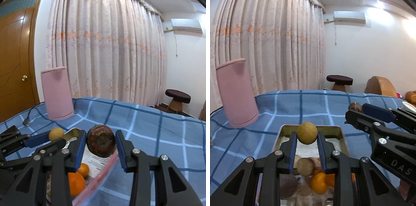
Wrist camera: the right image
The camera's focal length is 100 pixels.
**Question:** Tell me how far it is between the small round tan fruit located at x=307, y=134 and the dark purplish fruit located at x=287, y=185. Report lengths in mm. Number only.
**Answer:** 85

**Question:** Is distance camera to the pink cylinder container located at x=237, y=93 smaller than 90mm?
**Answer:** No

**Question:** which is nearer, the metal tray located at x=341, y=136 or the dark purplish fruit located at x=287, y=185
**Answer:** dark purplish fruit

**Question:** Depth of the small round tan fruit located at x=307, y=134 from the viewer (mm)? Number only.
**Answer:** 104

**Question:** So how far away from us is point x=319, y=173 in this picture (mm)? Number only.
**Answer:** 132

